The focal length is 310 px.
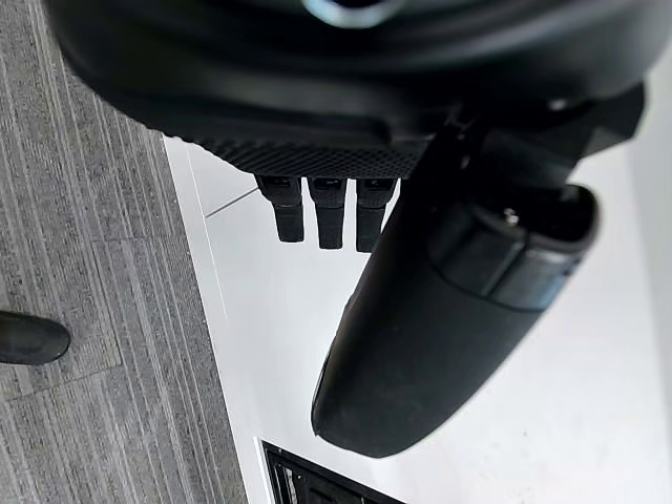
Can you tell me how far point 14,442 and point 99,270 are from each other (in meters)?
0.274

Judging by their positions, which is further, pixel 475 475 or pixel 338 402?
pixel 475 475

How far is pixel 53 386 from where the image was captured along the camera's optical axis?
0.473 metres

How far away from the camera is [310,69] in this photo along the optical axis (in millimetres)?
43

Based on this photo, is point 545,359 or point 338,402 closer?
point 338,402

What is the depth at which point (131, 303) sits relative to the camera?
560 mm

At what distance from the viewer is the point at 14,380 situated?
0.442 meters

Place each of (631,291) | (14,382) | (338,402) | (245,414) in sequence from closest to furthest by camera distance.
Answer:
(338,402) < (631,291) < (14,382) < (245,414)

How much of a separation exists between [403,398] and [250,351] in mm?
533

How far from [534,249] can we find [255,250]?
46.7 centimetres

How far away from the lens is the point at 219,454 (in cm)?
63.4

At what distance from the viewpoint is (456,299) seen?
48 mm

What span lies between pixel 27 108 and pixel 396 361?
28.90 inches

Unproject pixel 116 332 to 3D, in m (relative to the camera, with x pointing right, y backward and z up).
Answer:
(-0.408, -0.539, -0.113)

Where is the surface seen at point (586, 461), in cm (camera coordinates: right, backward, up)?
(16.7, -22.0, -13.9)

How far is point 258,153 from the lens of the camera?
8.1cm

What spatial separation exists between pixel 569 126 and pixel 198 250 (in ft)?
2.155

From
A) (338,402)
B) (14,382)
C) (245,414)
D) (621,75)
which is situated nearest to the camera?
(621,75)

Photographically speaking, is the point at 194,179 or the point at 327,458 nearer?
the point at 327,458

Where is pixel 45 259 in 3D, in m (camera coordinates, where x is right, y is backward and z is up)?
(-0.482, -0.486, 0.011)

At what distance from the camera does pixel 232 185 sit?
49.2 centimetres

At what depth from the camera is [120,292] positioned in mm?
551

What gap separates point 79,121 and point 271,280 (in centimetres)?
45.4
